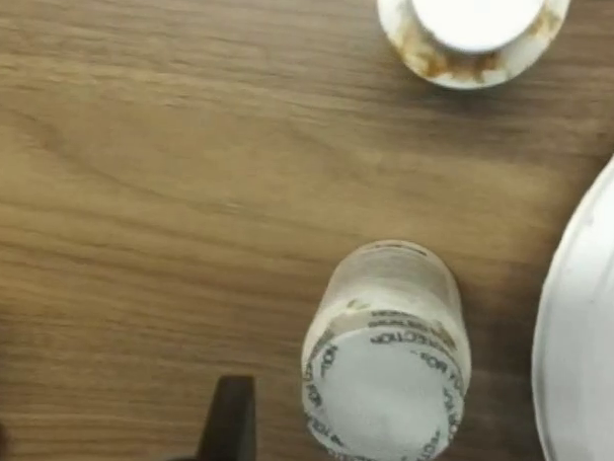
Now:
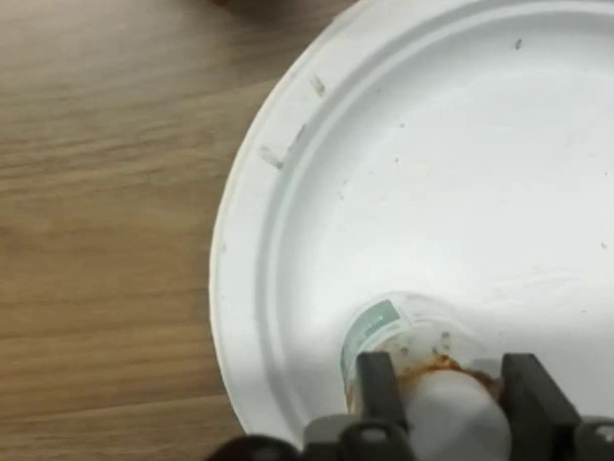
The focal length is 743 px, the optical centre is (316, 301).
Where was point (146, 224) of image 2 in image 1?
[484, 183]
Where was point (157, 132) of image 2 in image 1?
[531, 90]
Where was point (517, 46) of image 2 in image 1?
out of view
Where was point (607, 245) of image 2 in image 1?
out of view
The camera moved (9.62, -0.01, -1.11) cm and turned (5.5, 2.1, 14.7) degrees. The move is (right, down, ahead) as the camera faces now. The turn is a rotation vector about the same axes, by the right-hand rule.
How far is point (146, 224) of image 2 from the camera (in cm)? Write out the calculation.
In image 1: (484, 183)
Lens distortion: small
With the camera's turn undone = (484, 183) rotated by (-5.5, -2.1, -14.7) degrees = (428, 221)
Disparity in x = 428 - 146 = 282 px
Pixels from centre = 428 - 316 = 112 px
Depth = (focal length × move right - pixels from centre × move ahead) / disparity = (743 × 9.62 - 112 × (-1.11)) / 282 = (7147.66 - (-124.32)) / 282 = 7271.98 / 282 = 25.8 cm
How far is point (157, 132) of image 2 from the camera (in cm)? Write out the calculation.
In image 1: (531, 90)
Lens distortion: small
With the camera's turn undone = (531, 90) rotated by (-5.5, -2.1, -14.7) degrees = (448, 124)
Disparity in x = 448 - 157 = 291 px
Pixels from centre = 448 - 316 = 132 px
Depth = (focal length × move right - pixels from centre × move ahead) / disparity = (743 × 9.62 - 132 × (-1.11)) / 291 = (7147.66 - (-146.52)) / 291 = 7294.18 / 291 = 25.1 cm
